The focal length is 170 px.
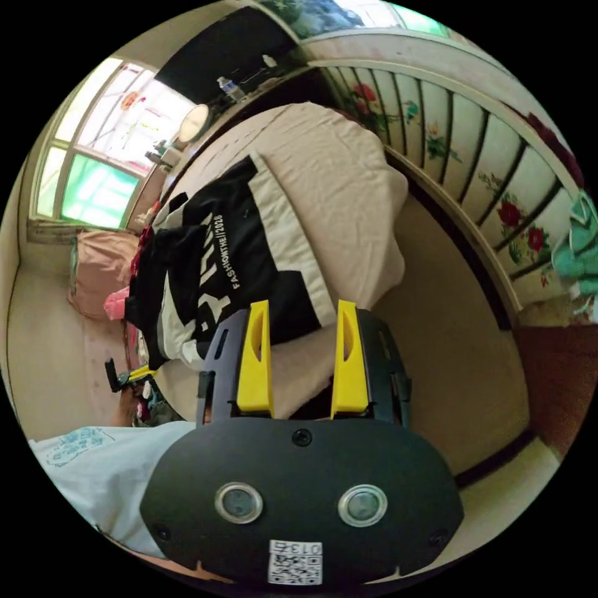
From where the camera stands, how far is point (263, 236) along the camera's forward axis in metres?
0.26

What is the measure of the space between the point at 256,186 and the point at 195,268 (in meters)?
0.20

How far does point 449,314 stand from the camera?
637 millimetres

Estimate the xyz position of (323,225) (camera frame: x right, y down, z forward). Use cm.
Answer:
(3.4, -11.4, 24.0)

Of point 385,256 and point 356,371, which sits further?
point 385,256

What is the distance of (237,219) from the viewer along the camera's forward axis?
29.5 centimetres

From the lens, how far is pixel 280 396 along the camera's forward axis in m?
0.24

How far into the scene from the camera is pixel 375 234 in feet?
0.67

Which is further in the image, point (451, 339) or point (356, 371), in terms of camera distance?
point (451, 339)

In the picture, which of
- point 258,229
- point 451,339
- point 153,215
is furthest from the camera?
point 153,215

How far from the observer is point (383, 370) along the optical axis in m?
0.07

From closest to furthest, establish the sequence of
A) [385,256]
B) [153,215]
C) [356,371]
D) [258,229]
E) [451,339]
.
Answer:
[356,371]
[385,256]
[258,229]
[451,339]
[153,215]

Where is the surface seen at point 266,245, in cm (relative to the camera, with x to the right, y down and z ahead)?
(-5.3, -8.9, 25.8)

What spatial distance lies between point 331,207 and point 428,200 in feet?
2.56

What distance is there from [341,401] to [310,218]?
0.840 feet

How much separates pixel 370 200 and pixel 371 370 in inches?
9.19

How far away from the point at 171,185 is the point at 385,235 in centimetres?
113.8

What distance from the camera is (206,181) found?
472mm

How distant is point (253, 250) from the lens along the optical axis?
265 mm

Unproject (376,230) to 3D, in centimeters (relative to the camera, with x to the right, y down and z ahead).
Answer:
(9.9, -9.5, 20.3)

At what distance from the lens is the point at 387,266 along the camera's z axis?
0.21m

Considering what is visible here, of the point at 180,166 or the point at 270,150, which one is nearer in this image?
the point at 270,150

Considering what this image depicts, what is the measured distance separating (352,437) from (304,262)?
210 millimetres
